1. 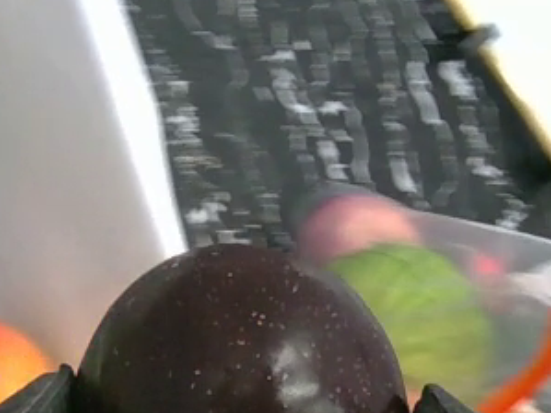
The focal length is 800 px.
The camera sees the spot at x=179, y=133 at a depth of 48 cm.
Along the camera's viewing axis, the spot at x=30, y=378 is 30 cm out.
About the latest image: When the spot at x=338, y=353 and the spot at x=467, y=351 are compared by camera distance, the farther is the spot at x=467, y=351.
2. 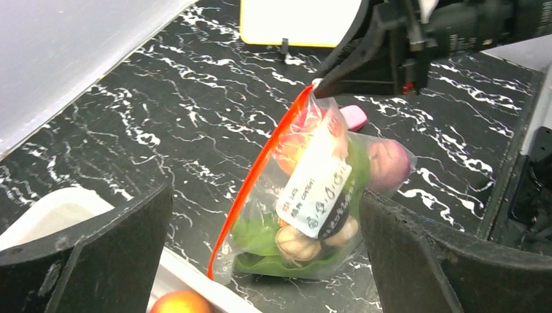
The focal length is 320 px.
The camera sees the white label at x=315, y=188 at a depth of 31 cm.
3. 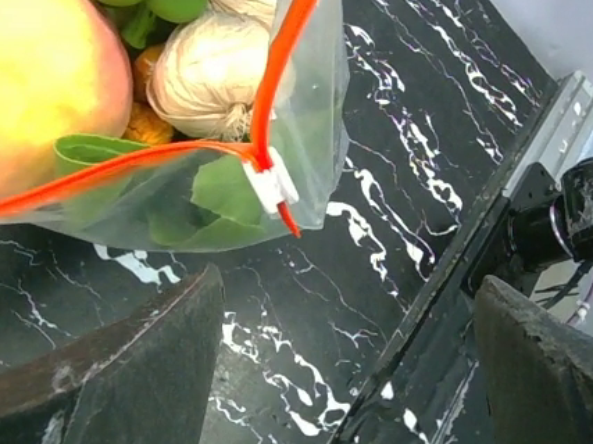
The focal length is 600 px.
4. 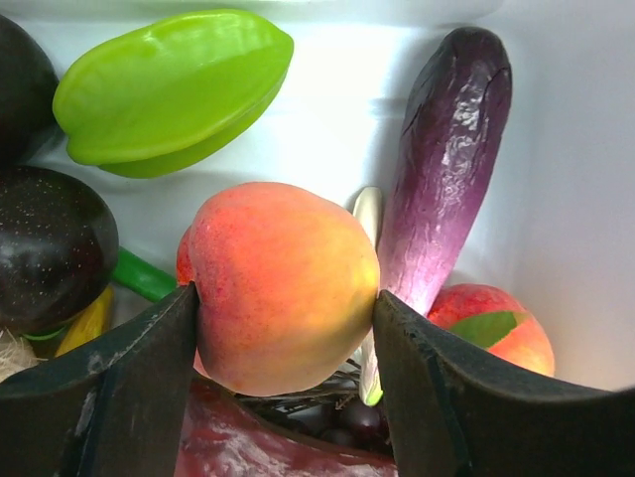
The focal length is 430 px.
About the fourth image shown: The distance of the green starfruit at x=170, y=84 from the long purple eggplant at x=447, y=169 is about 12 cm.
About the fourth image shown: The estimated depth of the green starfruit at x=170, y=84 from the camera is 15 cm.
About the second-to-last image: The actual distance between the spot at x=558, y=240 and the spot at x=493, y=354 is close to 44 cm.
